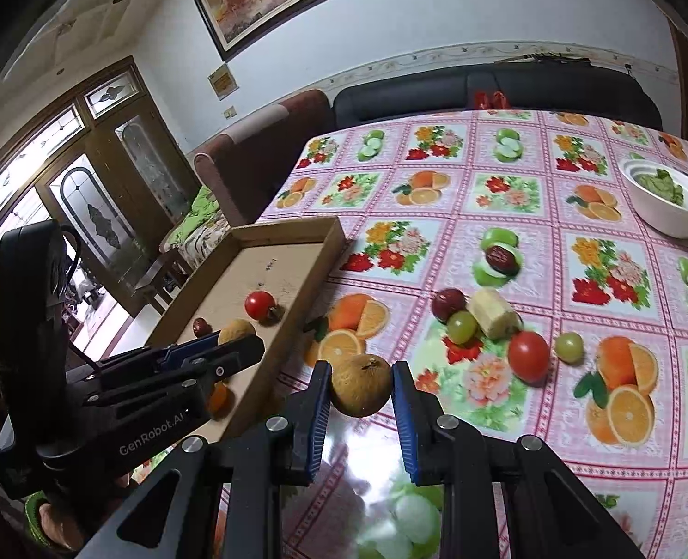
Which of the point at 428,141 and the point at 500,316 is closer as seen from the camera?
the point at 500,316

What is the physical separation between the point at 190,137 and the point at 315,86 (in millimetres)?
1866

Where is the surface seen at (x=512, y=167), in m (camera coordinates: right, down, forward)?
(0.241, -0.167, 0.340)

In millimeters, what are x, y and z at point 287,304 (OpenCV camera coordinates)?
(-62, 27, 308)

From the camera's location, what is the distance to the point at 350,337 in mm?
252

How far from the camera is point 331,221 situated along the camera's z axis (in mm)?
346

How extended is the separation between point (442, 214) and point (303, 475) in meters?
0.32

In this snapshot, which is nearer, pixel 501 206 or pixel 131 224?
pixel 501 206

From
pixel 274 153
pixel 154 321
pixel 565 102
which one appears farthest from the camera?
pixel 154 321

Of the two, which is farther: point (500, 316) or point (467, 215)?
point (467, 215)

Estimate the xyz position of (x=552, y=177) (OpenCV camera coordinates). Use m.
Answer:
(0.287, -0.148, 0.300)

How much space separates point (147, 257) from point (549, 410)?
3.40 meters

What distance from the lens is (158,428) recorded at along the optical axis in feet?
0.26

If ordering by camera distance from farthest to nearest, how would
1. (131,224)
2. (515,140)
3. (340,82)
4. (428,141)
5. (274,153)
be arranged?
(131,224), (340,82), (274,153), (428,141), (515,140)

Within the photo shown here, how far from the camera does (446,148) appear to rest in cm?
41.0

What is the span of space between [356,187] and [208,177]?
113.7cm

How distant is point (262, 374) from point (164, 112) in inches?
143.76

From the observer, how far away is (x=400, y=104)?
1292mm

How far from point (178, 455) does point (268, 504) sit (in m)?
0.04

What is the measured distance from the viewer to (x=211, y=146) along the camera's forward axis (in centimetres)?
116.4

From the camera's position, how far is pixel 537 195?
0.947 feet

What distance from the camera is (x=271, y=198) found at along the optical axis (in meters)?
1.50

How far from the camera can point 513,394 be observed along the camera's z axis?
15.9 centimetres
